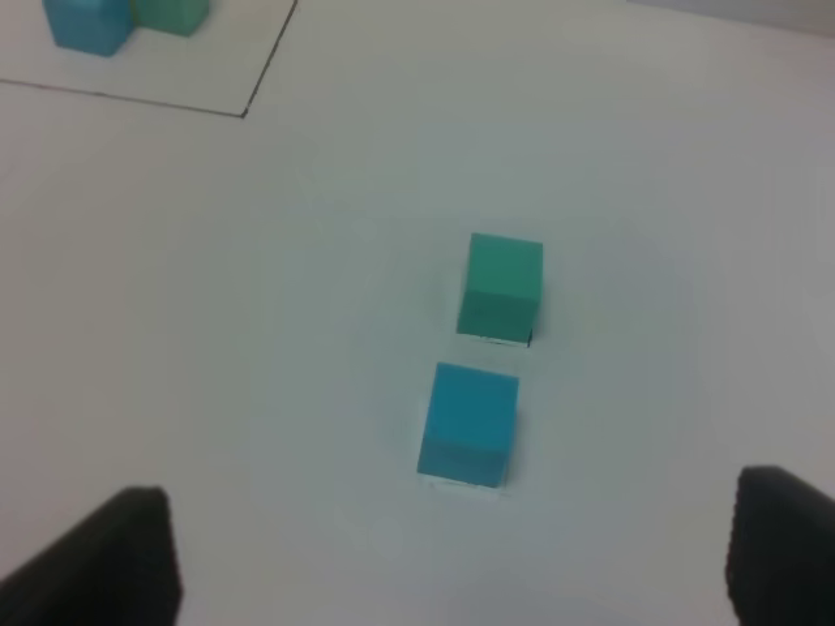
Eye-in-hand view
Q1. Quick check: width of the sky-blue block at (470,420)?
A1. 4.1 centimetres

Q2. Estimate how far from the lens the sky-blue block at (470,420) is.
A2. 36.0 centimetres

